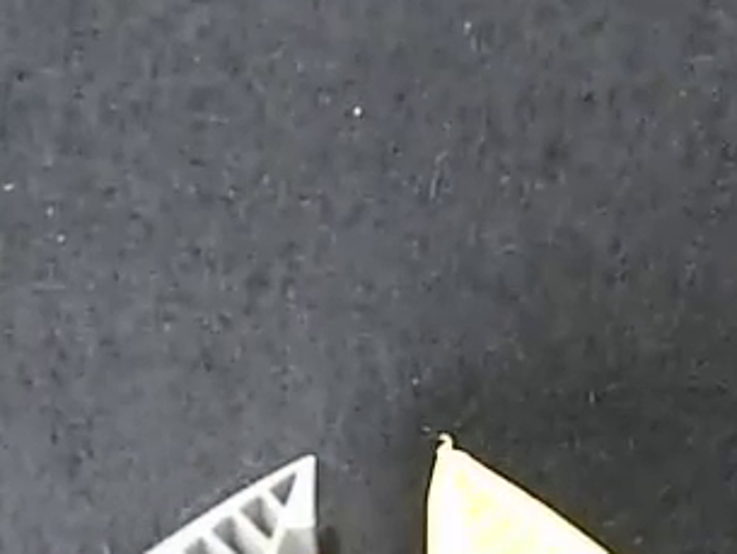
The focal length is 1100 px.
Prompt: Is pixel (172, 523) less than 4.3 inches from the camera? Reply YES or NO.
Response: NO

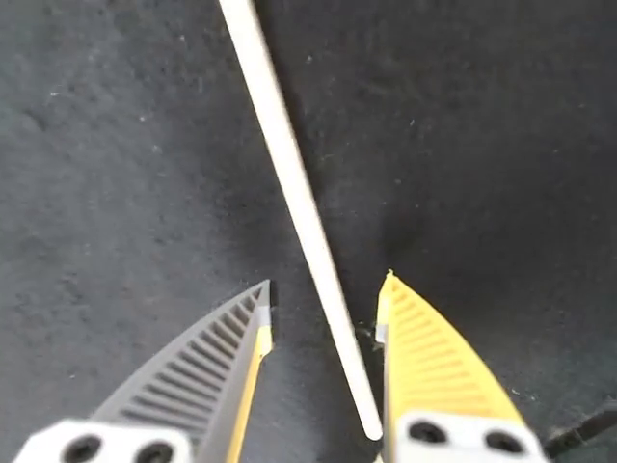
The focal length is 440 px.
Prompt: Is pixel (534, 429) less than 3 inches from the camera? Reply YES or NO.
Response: NO

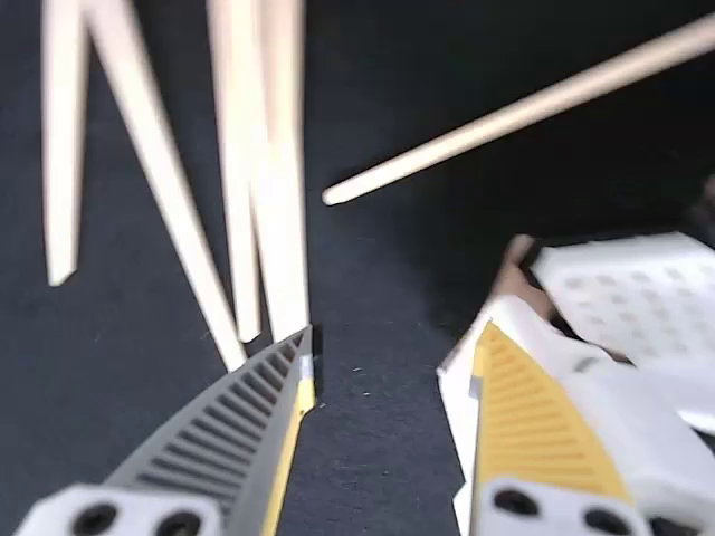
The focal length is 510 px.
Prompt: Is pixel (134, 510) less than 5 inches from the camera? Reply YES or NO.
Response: YES

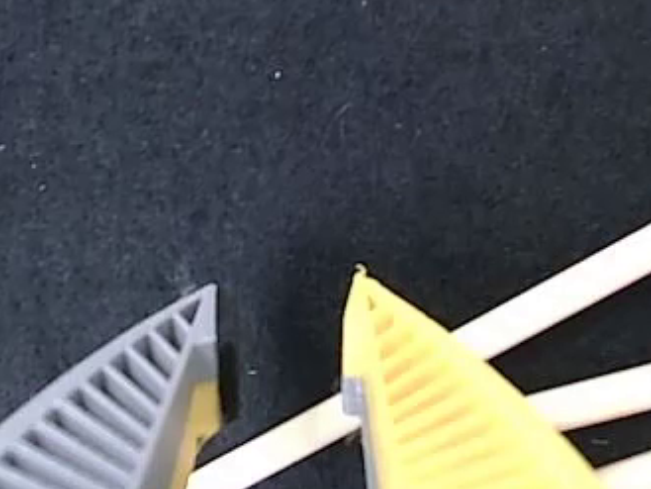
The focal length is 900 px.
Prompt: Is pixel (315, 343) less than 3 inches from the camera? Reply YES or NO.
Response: NO

